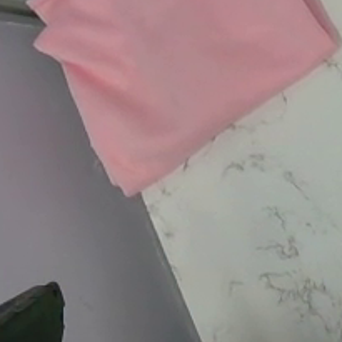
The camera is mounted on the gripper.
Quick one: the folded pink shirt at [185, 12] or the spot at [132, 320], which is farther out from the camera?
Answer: spot at [132, 320]
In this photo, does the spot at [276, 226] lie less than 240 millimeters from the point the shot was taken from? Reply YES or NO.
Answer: NO
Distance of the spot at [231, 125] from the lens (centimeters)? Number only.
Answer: 47.0
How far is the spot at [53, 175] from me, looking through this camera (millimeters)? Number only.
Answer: 564
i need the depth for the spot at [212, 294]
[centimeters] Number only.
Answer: 48.8
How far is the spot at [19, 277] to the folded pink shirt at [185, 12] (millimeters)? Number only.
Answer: 228
